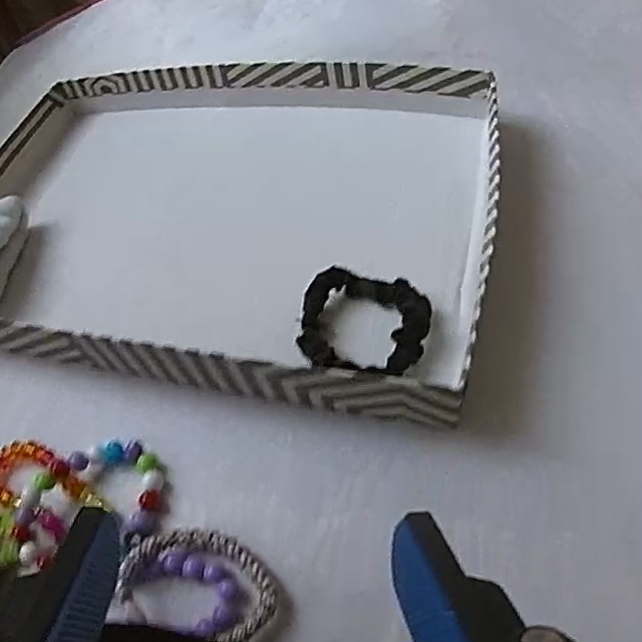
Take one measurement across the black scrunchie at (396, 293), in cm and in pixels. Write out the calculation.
Physical span ≈ 5.9 cm
Opposite edges: (302, 312), (427, 334)
Apparent span = √((427 − 302)² + (334 − 312)²) = 127 px
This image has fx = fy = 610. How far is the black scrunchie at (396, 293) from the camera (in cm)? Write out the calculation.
Depth = focal length × physical span ÷ apparent span = 610 × 5.9 ÷ 127 = 28.3 cm
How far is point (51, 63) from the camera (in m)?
0.49
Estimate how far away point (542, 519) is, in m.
0.22
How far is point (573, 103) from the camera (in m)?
0.34
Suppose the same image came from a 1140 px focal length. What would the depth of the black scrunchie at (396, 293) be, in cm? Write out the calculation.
Depth = focal length × physical span ÷ apparent span = 1140 × 5.9 ÷ 127 = 53.0 cm
